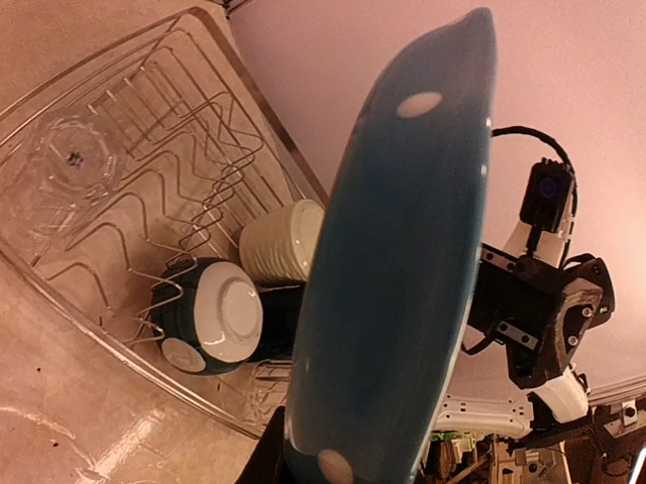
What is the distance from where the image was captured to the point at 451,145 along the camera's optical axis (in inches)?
2.20

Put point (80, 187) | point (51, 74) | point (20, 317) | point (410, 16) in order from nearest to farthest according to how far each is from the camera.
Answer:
point (80, 187)
point (20, 317)
point (51, 74)
point (410, 16)

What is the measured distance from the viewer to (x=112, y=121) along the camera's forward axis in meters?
0.312

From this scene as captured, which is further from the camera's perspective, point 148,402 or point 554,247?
point 148,402

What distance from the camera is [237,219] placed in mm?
445

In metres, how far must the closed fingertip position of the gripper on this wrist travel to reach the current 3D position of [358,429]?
0.042

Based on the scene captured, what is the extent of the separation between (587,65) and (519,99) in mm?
145

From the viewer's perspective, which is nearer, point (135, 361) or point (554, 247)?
point (554, 247)

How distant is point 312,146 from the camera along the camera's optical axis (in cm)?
64.3

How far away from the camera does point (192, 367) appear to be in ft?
0.934

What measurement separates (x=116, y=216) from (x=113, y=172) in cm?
13.4

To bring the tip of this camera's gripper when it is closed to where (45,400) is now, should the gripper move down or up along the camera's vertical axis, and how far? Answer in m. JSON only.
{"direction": "down", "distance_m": 0.072}

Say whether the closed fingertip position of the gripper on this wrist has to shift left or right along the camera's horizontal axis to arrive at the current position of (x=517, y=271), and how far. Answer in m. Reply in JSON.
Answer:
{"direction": "right", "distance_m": 0.126}

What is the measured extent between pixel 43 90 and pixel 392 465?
0.378 metres

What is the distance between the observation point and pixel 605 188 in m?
0.471

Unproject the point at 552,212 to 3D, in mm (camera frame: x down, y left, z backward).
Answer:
(-23, -169, -227)

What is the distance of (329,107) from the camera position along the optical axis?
23.93 inches

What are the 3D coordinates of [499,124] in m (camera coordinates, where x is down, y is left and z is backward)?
(-0.193, -0.286, -0.514)

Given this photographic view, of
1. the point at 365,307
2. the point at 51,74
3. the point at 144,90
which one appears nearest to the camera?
the point at 365,307

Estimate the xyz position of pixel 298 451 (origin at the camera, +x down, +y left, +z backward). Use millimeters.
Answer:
(43, 5, -64)

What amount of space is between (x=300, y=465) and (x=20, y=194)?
22.7 centimetres

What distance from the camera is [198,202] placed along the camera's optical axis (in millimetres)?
402

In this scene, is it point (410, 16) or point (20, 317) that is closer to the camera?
point (20, 317)

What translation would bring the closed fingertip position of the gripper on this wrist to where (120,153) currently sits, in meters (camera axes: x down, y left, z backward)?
(-0.107, 0.129, -0.101)

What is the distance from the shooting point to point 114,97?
0.316m

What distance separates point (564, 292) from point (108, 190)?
0.953 feet

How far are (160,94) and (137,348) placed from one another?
0.293m
